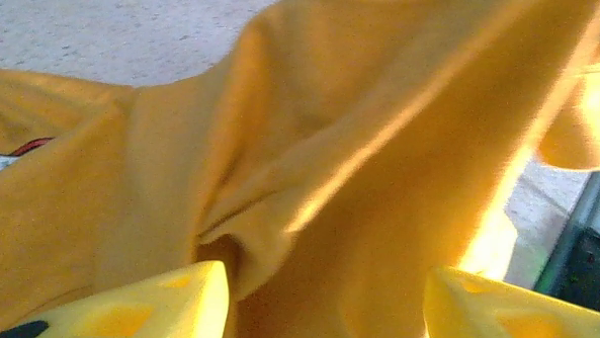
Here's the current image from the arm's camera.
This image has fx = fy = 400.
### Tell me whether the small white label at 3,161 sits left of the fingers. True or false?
True.

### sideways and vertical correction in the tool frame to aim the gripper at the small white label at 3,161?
Left 18.8 cm, down 4.1 cm.

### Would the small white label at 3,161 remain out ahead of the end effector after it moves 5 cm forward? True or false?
True.

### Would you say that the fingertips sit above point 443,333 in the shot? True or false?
True.

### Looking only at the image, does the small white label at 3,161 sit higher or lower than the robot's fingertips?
Higher.

